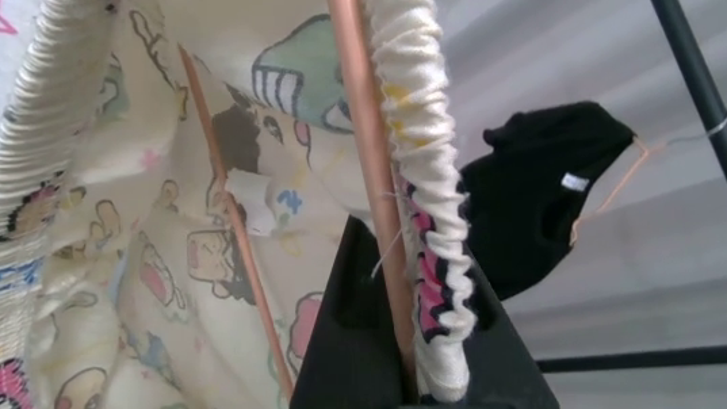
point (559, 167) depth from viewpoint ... 62 cm
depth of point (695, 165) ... 91 cm
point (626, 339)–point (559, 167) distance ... 63 cm
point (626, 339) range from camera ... 101 cm
